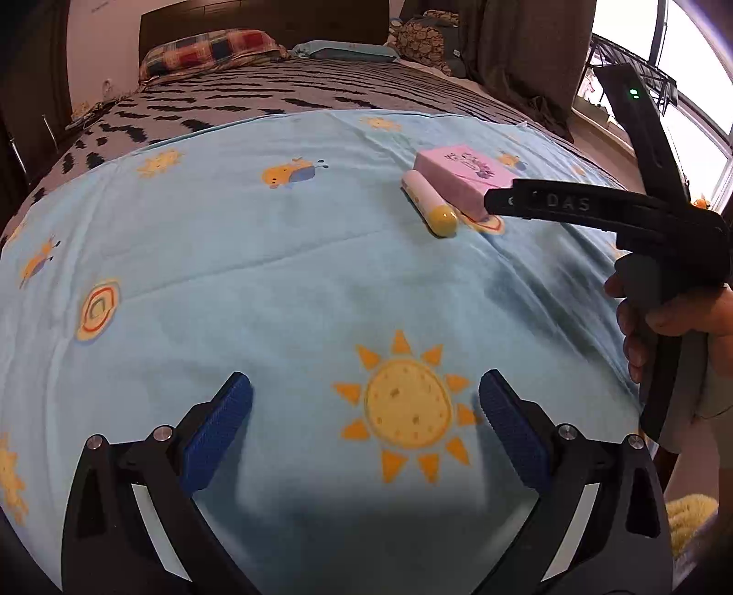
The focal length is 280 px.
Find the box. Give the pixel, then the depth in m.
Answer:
[463,179], 0.198 m

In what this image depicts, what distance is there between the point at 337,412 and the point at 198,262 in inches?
4.73

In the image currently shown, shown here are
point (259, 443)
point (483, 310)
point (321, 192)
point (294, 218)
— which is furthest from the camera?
point (321, 192)

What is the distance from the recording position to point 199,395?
0.334 ft

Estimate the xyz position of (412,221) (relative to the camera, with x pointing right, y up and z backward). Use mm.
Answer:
(32, 52, -194)

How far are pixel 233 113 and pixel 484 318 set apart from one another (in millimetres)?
458

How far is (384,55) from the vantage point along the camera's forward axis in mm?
1096

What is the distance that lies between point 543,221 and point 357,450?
245mm

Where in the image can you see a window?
(687, 92)

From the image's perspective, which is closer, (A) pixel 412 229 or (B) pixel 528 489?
(B) pixel 528 489

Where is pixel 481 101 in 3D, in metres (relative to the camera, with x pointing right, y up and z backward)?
(0.379, 0.640, -0.716)

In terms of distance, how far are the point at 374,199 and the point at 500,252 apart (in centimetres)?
10.1

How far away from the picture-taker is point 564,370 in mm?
128

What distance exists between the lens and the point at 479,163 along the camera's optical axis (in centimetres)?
22.1

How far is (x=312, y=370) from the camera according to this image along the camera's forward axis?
0.119 meters

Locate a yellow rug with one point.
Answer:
[690,512]

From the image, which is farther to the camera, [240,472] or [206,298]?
[206,298]

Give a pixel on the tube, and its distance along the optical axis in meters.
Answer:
[428,208], 0.188 meters

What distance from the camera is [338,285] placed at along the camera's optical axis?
0.496 feet

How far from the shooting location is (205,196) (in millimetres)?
192

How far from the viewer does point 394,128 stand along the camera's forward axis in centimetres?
32.0
